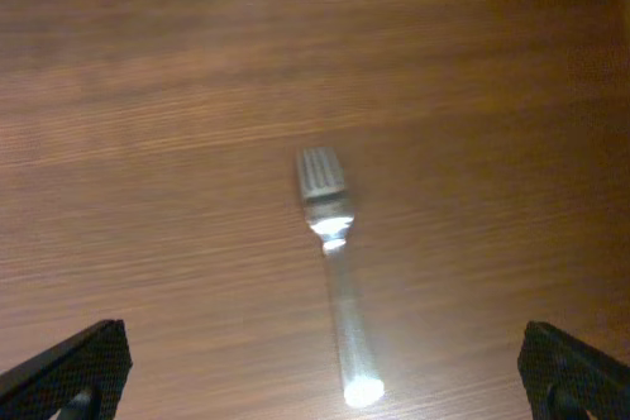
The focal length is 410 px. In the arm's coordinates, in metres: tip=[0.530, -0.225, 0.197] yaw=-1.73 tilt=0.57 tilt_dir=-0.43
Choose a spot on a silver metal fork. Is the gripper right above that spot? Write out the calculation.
Silver metal fork: pixel (328, 205)
Where the gripper would land: (272, 272)
Error right in the image ≈ 0.037 m
Error up in the image ≈ 0.047 m
Image right, in the arm's axes = (cos(yaw), sin(yaw)) = (cos(-1.73), sin(-1.73)) = (-0.159, -0.987)
Image up, in the arm's axes = (-sin(yaw), cos(yaw)) = (0.987, -0.159)
Move = error right · image right + error up · image up = 0.037 · (-0.159, -0.987) + 0.047 · (0.987, -0.159) = (0.041, -0.044) m
Goal = tip + move = (0.530, -0.225) + (0.041, -0.044) = (0.571, -0.269) m
Length of the move = √(0.041² + (-0.044)²) = 0.060 m
Lined up (within 0.02 m)? 0.060 ≥ 0.02, so no
